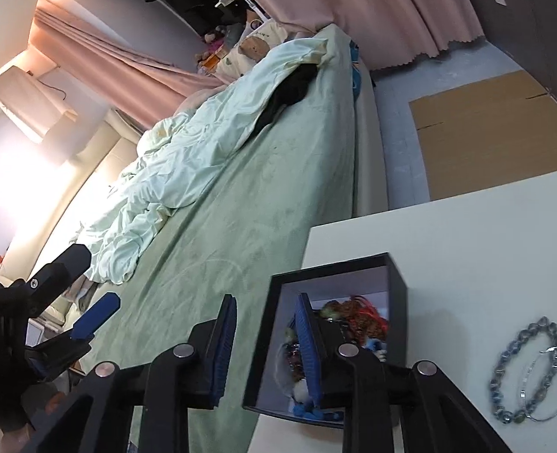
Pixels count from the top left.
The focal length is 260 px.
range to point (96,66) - 1497 mm.
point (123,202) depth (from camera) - 1033 mm.
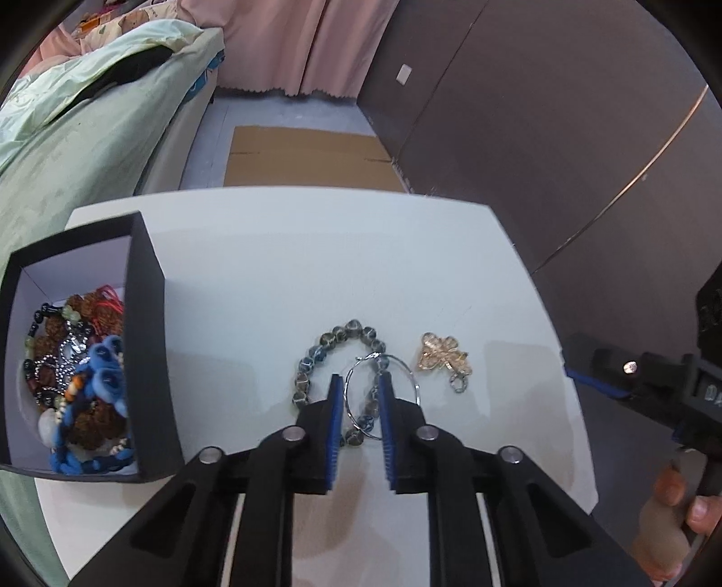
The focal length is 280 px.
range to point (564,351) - 109 mm.
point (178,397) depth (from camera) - 118 mm.
